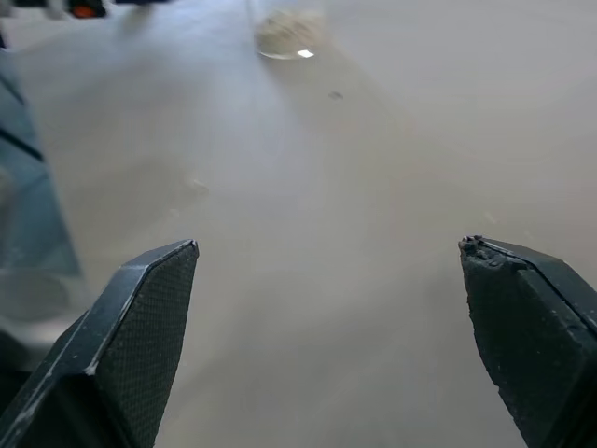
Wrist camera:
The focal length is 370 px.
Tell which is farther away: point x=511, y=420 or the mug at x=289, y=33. The mug at x=289, y=33.
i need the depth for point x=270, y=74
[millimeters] About 273 millimeters.
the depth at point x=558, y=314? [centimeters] About 6.3 centimeters.
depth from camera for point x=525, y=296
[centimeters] About 7.0 centimeters.
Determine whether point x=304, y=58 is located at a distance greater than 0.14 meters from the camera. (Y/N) Y.
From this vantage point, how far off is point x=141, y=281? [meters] About 0.070 meters.
